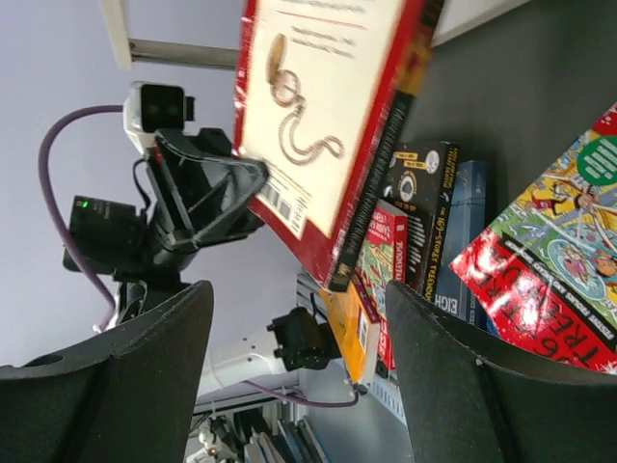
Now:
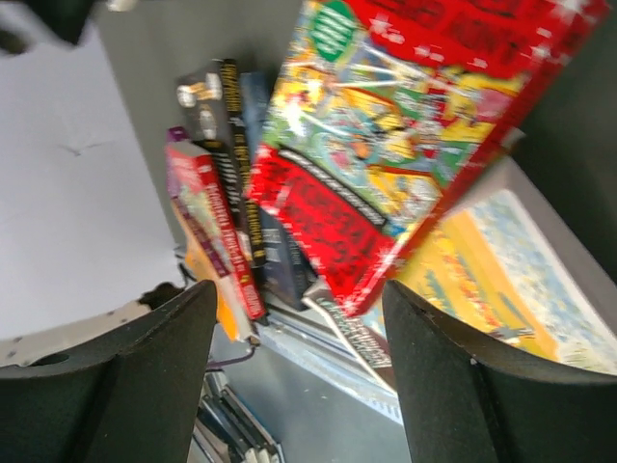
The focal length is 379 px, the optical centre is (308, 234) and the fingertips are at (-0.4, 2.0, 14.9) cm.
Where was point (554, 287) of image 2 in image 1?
out of view
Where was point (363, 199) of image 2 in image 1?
[593, 310]
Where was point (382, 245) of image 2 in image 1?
[612, 360]
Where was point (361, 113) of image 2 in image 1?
[613, 235]
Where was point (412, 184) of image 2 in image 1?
out of view
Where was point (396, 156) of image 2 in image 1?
out of view
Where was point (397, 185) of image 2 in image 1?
out of view
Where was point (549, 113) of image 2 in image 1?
out of view
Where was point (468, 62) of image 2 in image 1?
out of view
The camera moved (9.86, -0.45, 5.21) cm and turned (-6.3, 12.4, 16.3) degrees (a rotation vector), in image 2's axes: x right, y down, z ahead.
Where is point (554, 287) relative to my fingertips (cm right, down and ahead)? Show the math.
In image 1: out of view, so can't triangulate
Depth by eye ~ 17.2 cm
Right of the camera = (x - centre x) * depth / focal length = (554 - 308) * 17.2 / 379 = 11.2 cm
Down from the camera = (y - centre y) * depth / focal length = (287 - 234) * 17.2 / 379 = 2.4 cm
From the fingertips = (right, down, depth) - fingertips = (11.2, 2.4, 17.2) - (-0.4, 2.0, 14.9) = (11.6, 0.4, 2.3) cm
Would closing now pinch that exact spot? no
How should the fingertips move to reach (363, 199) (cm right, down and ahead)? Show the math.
In image 1: (593, 310)
Lens distortion: small
With the camera's turn undone = (593, 310) rotated by (6.3, -12.4, -16.3) degrees = (484, 200)
Parallax in x = 484 - 363 = 121 px
Pixels from centre = 484 - 308 = 176 px
Depth = (focal length * move right - pixels from centre * move ahead) / parallax = (379 * 9.86 - 176 * 5.21) / 121 = (3736.94 - 916.96) / 121 = 2819.98 / 121 = 23.3 cm
Right of the camera = (x - centre x) * depth / focal length = (363 - 308) * 23.3 / 379 = 3.4 cm
Down from the camera = (y - centre y) * depth / focal length = (199 - 234) * 23.3 / 379 = -2.2 cm
From the fingertips = (right, down, depth) - fingertips = (3.4, -2.2, 23.3) - (-0.4, 2.0, 14.9) = (3.8, -4.2, 8.4) cm
Would closing now pinch that exact spot? no
